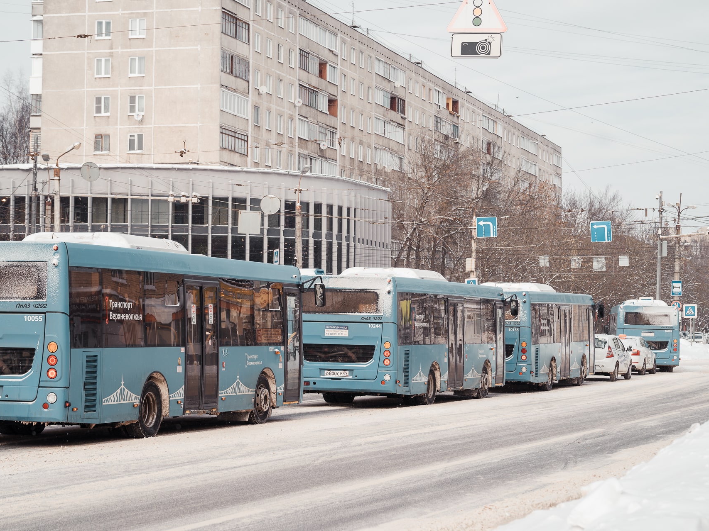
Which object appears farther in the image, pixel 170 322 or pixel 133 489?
pixel 170 322

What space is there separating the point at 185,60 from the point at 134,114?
14.9 ft

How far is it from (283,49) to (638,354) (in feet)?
112

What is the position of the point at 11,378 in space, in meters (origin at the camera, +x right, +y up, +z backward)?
(-4.35, -1.44, -13.28)

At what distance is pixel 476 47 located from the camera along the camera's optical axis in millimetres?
14725

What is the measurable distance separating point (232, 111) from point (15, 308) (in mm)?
51047

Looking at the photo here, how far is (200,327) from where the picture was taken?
16.3 m

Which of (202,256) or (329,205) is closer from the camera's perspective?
(202,256)

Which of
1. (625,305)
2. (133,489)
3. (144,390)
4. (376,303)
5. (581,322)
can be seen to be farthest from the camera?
(625,305)

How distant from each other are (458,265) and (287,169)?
13327 millimetres

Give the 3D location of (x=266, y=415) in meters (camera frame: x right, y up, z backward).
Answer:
(-1.56, -2.66, -18.63)

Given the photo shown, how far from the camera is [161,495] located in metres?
9.35

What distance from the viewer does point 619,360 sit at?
4085 cm

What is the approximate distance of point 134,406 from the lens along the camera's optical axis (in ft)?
47.5

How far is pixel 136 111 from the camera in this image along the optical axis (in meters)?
63.0

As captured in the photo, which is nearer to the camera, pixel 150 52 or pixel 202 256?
pixel 202 256

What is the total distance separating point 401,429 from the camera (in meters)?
16.9

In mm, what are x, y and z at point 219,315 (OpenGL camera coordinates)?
(-2177, -814, -16929)

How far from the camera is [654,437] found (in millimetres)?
16424

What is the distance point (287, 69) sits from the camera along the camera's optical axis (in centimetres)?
7011

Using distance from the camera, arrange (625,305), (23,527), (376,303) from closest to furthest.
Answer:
(23,527) → (376,303) → (625,305)

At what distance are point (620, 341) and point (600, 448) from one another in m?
29.0

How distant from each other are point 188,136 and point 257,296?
148 ft
